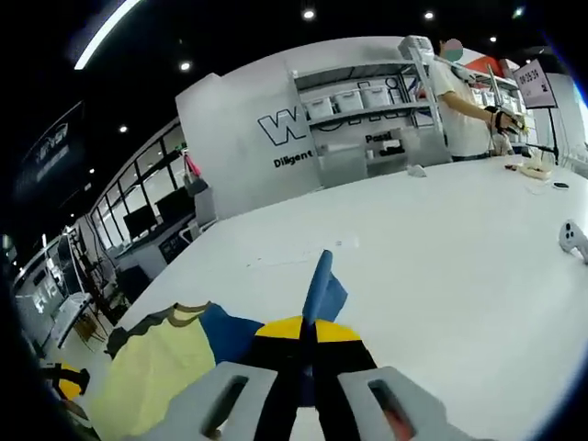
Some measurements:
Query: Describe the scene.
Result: A gripper is working over a large white table with a colourful garment on it. Behind the table are a white wall with dark lettering and metal shelves holding bins. A person in a light top stands at the far side on the right.
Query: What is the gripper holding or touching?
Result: It appears to be pinching a piece of blue fabric.
Query: How far away from the viewer does the point at [390, 75] sit?
Result: Around 1.94 metres
Query: For the log: distance between the blue sleeve at [320, 280] and the point at [305, 248]?
Result: Around 0.33 metres
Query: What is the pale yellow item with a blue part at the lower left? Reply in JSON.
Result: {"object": "shirt"}
